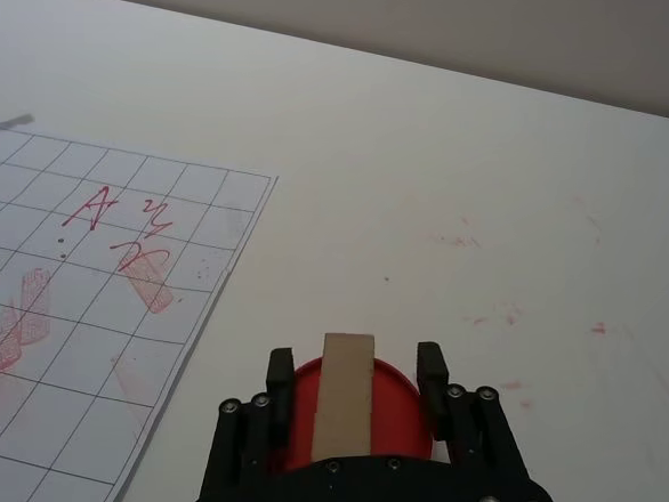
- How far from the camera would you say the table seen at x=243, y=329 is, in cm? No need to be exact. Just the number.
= 21
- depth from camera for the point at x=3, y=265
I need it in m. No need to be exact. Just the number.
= 0.22
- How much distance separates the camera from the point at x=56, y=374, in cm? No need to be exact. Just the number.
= 19
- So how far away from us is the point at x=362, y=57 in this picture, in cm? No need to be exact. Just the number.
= 36
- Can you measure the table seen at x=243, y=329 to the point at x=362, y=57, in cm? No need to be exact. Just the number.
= 25
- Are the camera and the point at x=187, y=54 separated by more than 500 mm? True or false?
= False
